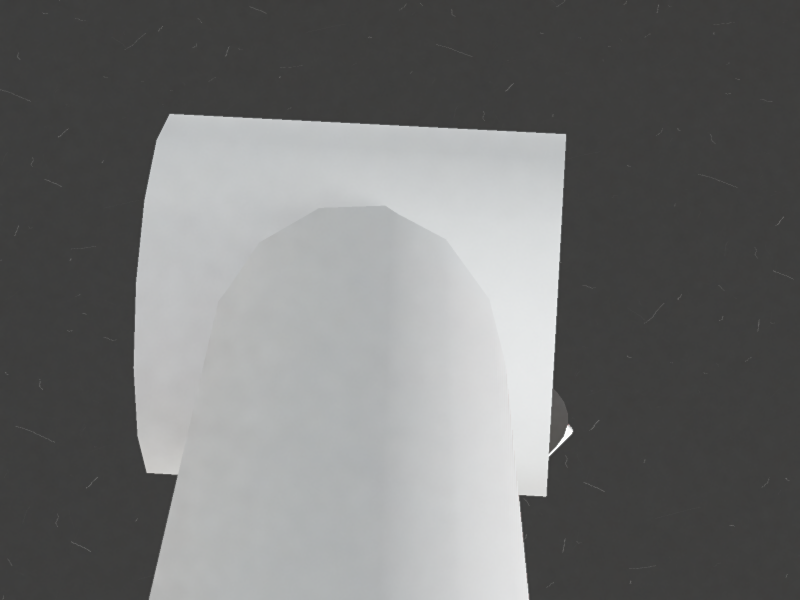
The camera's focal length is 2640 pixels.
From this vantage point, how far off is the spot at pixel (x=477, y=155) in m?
Approximately 0.698 m

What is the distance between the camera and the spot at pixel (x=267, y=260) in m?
Approximately 0.662 m

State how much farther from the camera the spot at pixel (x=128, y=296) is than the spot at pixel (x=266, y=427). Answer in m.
Approximately 2.087 m

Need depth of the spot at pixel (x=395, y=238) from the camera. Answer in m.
Approximately 0.661 m

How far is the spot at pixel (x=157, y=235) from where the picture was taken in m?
Approximately 0.685 m

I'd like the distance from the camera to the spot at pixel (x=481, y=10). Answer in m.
Approximately 2.914 m

